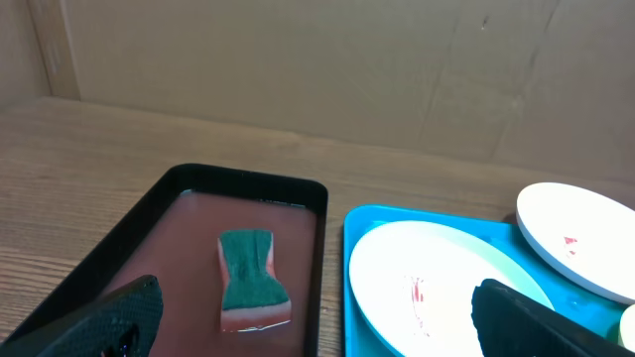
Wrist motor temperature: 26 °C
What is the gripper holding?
Nothing
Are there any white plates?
Yes, there are white plates in view.
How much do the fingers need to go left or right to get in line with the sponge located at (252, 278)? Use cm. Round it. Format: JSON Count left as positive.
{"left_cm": 6}
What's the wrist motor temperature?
26 °C
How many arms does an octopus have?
An octopus has eight arms.
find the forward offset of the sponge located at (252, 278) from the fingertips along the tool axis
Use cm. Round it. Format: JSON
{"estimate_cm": 14}
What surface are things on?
Things are on a wooden surface.
